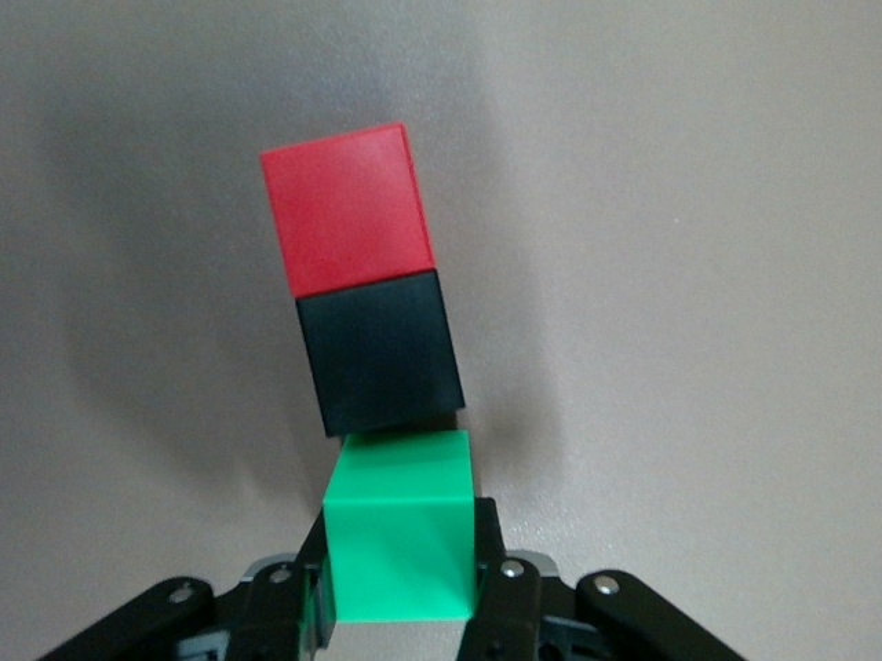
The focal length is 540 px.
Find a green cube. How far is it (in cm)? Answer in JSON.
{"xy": [400, 499], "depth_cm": 12.2}
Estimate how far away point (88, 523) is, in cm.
15.9
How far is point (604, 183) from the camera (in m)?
0.163
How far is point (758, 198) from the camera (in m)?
0.166
